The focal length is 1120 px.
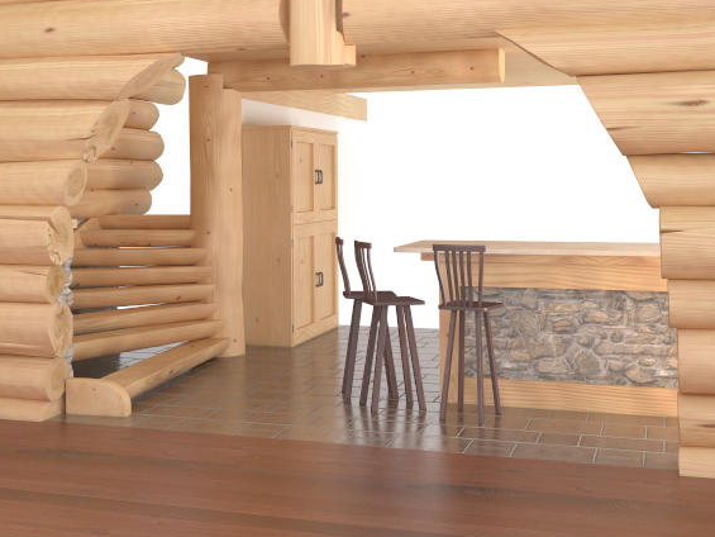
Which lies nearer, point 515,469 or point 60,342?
point 515,469

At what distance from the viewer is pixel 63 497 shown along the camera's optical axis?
641 centimetres

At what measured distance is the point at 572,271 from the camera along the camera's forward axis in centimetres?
897

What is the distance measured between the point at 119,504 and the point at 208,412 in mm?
2530

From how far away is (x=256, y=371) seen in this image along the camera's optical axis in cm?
1068

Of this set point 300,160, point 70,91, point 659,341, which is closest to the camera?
point 70,91

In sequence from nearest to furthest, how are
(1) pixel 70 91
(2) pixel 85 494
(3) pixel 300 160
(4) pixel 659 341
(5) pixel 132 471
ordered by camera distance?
(2) pixel 85 494 < (5) pixel 132 471 < (1) pixel 70 91 < (4) pixel 659 341 < (3) pixel 300 160

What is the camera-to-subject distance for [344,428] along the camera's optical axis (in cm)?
830

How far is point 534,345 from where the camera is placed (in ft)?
30.0

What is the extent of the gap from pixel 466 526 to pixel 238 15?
3805 mm

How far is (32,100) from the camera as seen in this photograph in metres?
8.44

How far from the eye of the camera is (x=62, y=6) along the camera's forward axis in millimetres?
8162

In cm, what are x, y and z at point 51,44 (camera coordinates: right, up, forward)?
(-230, 168, 819)

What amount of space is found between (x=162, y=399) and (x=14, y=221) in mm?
1993

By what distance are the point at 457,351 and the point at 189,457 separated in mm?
2736

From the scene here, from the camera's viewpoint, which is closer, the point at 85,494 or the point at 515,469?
the point at 85,494

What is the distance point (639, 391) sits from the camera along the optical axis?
29.3 feet

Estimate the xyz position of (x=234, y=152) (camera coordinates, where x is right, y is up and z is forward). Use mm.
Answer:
(-1271, 1198, 11541)

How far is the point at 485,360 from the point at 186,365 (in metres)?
2.75

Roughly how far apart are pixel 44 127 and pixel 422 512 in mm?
4141

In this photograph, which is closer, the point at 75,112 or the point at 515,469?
the point at 515,469

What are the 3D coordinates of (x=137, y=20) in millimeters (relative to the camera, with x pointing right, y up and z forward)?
(-1596, 1796, 7957)

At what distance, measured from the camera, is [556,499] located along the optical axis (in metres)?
6.58
